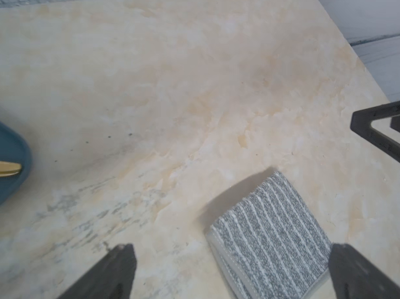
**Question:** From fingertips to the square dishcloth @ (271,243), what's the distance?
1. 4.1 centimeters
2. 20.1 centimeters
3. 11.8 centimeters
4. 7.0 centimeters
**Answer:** 2.

